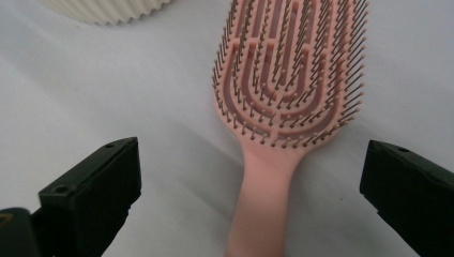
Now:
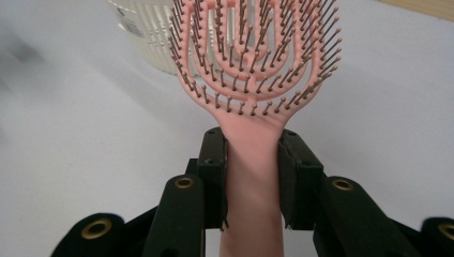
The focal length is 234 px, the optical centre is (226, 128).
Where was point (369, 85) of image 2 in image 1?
[406, 30]
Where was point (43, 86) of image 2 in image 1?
out of view
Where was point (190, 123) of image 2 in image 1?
[117, 112]
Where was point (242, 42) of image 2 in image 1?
moved
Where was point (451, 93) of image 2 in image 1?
out of view
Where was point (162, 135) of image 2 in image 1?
[74, 135]
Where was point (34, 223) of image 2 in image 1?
out of view
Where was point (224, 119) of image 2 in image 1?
moved
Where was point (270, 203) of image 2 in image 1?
moved
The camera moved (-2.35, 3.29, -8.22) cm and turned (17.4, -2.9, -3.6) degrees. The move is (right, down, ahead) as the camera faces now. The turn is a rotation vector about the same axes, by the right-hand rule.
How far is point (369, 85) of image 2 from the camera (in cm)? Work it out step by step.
Match in image 1: (406, 30)
Lens distortion: small
With the camera's turn undone = (406, 30) rotated by (-17.4, 2.9, 3.6) degrees = (416, 115)
Parallax in x = 416 − 369 = 47 px
Pixels from centre = 416 − 226 = 190 px
Depth = (focal length × move right − pixels from centre × move ahead) / parallax = (234 × (-2.35) − 190 × (-8.22)) / 47 = (-549.9 − (-1561.8)) / 47 = 1011.9 / 47 = 21.5 cm
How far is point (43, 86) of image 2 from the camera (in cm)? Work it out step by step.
Match in image 1: out of view, so can't triangulate
Depth ≈ 26.6 cm
